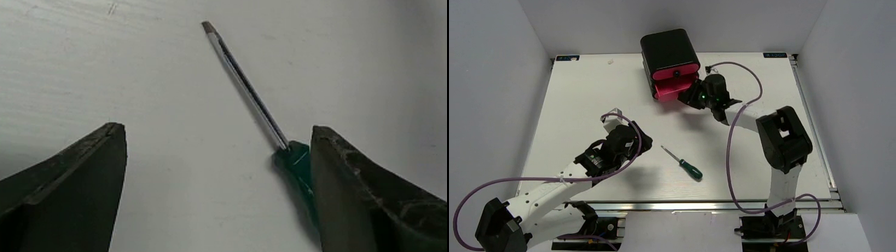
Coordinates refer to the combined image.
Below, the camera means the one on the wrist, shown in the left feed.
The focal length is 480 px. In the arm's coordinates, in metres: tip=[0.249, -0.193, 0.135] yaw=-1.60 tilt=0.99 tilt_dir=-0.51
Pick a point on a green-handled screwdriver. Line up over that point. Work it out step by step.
Green-handled screwdriver: pixel (250, 93)
Going straight down, the gripper lands at: (91, 103)
Error right in the picture: about 0.098 m
Error up in the picture: about 0.003 m
Picture right, in the arm's axes = (cos(yaw), sin(yaw)) = (cos(-1.60), sin(-1.60)) = (-0.029, -1.000)
Picture up, in the arm's axes = (-sin(yaw), cos(yaw)) = (1.000, -0.029)
Move = error right * picture right + error up * picture up = 0.098 * (-0.029, -1.000) + 0.003 * (1.000, -0.029) = (0.000, -0.098) m
Target = tip + move = (0.249, -0.193) + (0.000, -0.098) = (0.249, -0.291) m
Length of the move = sqrt(0.000^2 + (-0.098)^2) = 0.098 m
Lined up before the move (within 0.02 m)? 0.098 >= 0.02, so no
